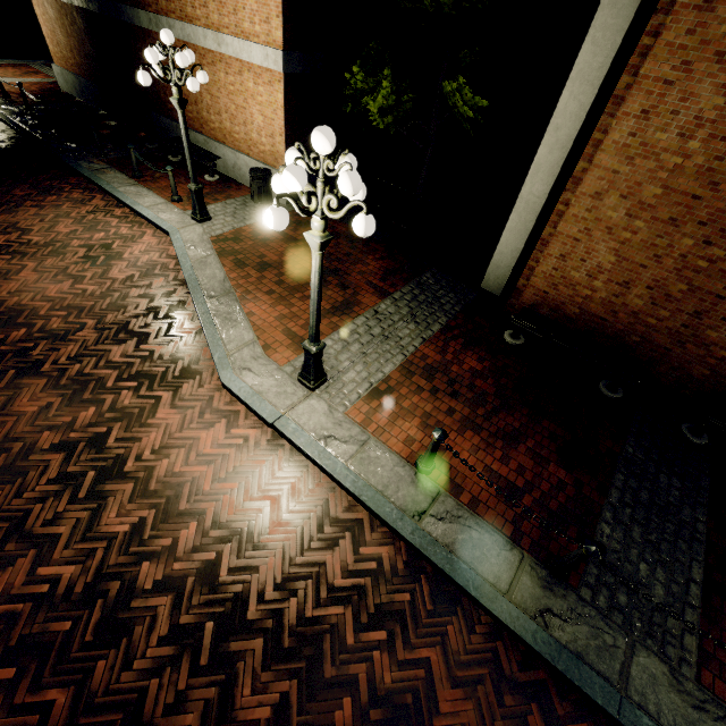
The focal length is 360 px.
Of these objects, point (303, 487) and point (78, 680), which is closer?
point (78, 680)

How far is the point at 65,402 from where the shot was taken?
5395 mm

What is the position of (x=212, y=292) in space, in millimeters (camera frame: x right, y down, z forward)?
(-3080, -1453, 7438)

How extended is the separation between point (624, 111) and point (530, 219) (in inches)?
92.6

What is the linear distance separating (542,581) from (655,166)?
615cm

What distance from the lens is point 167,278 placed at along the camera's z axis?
7.79 meters

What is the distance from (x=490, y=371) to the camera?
6.89m

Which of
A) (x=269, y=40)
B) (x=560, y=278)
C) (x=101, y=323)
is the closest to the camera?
(x=101, y=323)

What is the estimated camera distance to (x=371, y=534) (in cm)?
464

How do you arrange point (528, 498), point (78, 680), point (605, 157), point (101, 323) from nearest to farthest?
1. point (78, 680)
2. point (528, 498)
3. point (605, 157)
4. point (101, 323)

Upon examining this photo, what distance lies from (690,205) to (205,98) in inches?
483

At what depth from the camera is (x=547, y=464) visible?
18.3ft

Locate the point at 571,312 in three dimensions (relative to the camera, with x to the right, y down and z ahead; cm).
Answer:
(420, -102, 732)

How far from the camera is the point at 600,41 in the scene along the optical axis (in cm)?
570

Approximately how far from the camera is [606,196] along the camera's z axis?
6.04 m

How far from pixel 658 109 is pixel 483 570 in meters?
6.75

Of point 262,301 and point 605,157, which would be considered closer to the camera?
point 605,157

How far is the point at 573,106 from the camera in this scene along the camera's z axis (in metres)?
6.29

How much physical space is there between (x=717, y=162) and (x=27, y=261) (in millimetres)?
12235

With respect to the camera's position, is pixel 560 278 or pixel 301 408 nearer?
pixel 301 408

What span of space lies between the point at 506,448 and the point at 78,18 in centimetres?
1959

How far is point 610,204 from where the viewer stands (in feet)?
19.9

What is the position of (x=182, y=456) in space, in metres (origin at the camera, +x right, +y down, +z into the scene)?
(-2.51, 1.30, 5.04)
